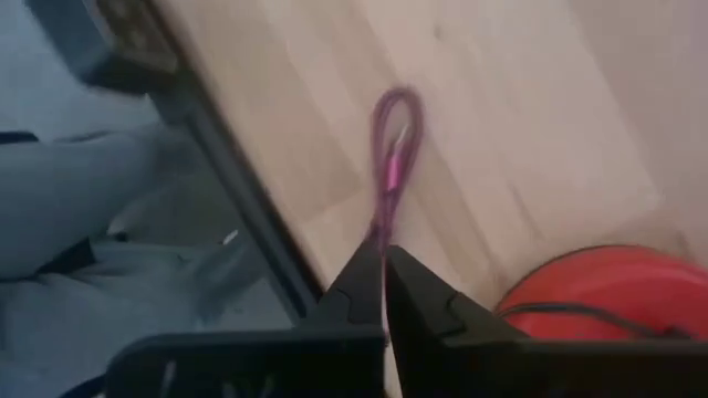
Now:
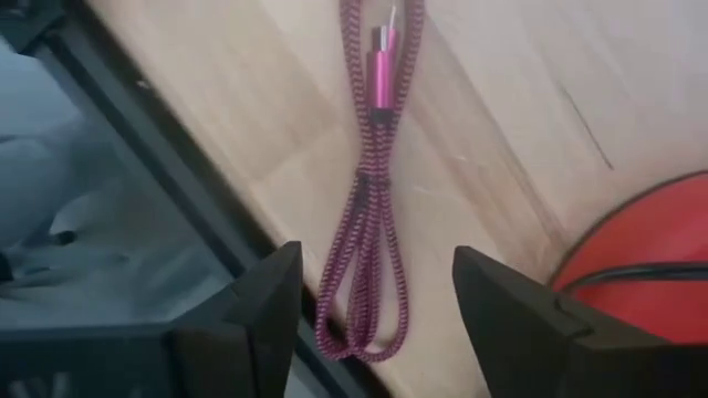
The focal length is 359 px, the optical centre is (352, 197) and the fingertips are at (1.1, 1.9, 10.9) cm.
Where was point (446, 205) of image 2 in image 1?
[428, 250]
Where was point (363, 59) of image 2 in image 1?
[383, 156]
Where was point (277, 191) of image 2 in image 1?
[316, 229]
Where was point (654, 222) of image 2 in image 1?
[560, 275]
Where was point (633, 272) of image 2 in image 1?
[546, 306]
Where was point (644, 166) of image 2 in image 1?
[561, 238]
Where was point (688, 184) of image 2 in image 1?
[585, 254]
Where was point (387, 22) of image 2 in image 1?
[399, 137]
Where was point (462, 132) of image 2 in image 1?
[444, 206]
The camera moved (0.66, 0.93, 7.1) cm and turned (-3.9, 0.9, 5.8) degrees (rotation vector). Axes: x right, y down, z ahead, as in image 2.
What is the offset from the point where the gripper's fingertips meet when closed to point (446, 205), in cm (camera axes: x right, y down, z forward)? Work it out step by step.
In image 1: (428, 250)
Lens distortion: small
Without the rotation = (428, 250) rotated by (3.9, -0.9, -5.8) degrees = (425, 218)
Disparity in x = 425 - 446 = -21 px
Pixels from centre = 425 - 352 = 73 px
Depth = (focal length * move right - pixels from centre * move ahead) / disparity = (359 * 0.66 - 73 * 7.1) / (-21) = (236.94 - 518.3) / (-21) = -281.36 / (-21) = 13.4 cm
Right of the camera = (x - centre x) * depth / focal length = (446 - 352) * 13.4 / 359 = 3.5 cm
Down from the camera = (y - centre y) * depth / focal length = (205 - 197) * 13.4 / 359 = 0.3 cm
Offset = (right, down, depth) - fingertips = (3.5, 0.3, 13.4) - (1.1, 1.9, 10.9) = (2.4, -1.6, 2.5) cm
Would the fingertips close on that exact spot? no
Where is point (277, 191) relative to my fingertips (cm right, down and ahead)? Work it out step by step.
In image 1: (316, 229)
Lens distortion: small
Without the rotation = (316, 229) rotated by (3.9, -0.9, -5.8) degrees = (313, 208)
Disparity in x = 313 - 277 = 36 px
Pixels from centre = 313 - 352 = -39 px
Depth = (focal length * move right - pixels from centre * move ahead) / disparity = (359 * 0.66 - (-39) * 7.1) / 36 = (236.94 - (-276.9)) / 36 = 513.84 / 36 = 14.3 cm
Right of the camera = (x - centre x) * depth / focal length = (277 - 352) * 14.3 / 359 = -3.0 cm
Down from the camera = (y - centre y) * depth / focal length = (191 - 197) * 14.3 / 359 = -0.2 cm
Offset = (right, down, depth) - fingertips = (-3.0, -0.2, 14.3) - (1.1, 1.9, 10.9) = (-4.1, -2.1, 3.4) cm
Would the fingertips close on that exact spot? no
